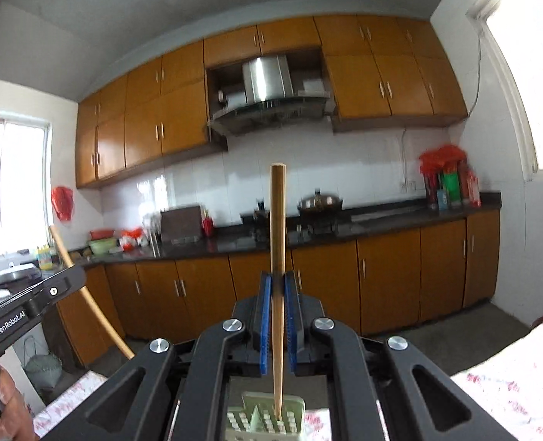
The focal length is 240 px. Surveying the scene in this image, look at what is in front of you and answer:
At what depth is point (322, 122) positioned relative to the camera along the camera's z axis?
1822 millimetres

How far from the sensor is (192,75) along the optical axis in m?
1.55

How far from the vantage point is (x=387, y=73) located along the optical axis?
1.35 metres

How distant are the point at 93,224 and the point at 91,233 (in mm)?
251

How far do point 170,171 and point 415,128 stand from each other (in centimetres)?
227.4

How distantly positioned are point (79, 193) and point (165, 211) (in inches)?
43.12

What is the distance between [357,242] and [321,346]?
4.331ft

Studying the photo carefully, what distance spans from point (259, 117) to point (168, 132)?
0.71m

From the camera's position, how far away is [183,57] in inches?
60.85

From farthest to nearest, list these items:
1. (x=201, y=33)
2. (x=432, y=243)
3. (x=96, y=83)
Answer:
(x=96, y=83), (x=201, y=33), (x=432, y=243)

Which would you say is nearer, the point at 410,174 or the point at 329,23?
the point at 329,23

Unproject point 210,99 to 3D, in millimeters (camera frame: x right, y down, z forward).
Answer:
(-475, -930, 1615)

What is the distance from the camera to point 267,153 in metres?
1.91

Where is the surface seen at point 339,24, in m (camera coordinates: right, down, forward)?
(0.531, -1.560, 1.344)

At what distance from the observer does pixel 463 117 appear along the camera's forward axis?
1.31 meters

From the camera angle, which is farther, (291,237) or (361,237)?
(291,237)

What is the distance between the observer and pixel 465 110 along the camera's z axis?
126.5 centimetres

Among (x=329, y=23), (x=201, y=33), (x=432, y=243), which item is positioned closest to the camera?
(x=432, y=243)

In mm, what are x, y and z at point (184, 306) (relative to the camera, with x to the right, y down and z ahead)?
(-607, 599, 1499)

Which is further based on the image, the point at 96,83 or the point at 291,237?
the point at 96,83

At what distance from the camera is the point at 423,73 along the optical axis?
4.247 ft

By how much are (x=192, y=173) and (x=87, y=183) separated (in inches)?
45.07

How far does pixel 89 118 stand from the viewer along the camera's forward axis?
68.60 inches
